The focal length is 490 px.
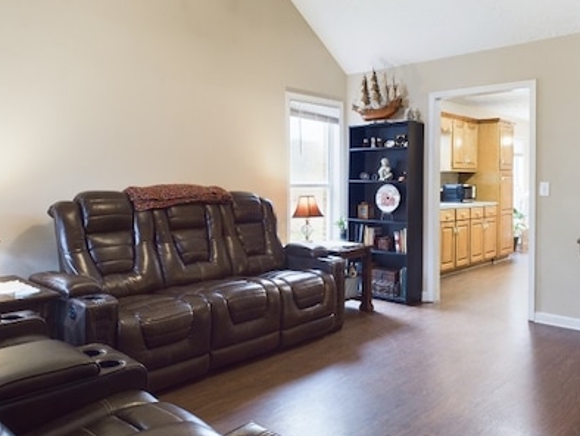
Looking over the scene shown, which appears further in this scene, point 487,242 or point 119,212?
point 487,242

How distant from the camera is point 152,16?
154 inches

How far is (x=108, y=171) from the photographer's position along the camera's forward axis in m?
3.83

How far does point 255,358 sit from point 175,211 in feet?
4.16

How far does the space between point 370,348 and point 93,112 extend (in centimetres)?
276

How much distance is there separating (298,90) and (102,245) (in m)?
2.65

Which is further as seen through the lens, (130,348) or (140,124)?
(140,124)

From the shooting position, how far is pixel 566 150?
4.12 m

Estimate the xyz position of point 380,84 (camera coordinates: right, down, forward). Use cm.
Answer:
(103, -151, 533)

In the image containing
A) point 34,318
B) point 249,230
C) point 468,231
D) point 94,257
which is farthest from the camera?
point 468,231

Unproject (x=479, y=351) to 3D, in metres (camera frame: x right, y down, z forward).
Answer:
(1.43, 1.00, 3.71)

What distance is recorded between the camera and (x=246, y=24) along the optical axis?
4599mm

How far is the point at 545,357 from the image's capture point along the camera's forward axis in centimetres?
356

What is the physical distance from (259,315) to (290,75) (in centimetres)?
268

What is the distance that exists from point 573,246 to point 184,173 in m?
3.45

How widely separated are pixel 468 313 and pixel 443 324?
0.52 meters

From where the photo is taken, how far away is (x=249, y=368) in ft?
11.3

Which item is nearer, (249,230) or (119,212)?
(119,212)

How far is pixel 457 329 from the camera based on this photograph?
4.26 m

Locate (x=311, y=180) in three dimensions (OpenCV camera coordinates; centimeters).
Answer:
(25, -43, 546)

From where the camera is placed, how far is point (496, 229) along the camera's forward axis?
7330mm

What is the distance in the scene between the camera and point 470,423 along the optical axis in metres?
2.65

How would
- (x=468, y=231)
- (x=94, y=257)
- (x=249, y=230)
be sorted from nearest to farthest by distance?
(x=94, y=257) → (x=249, y=230) → (x=468, y=231)
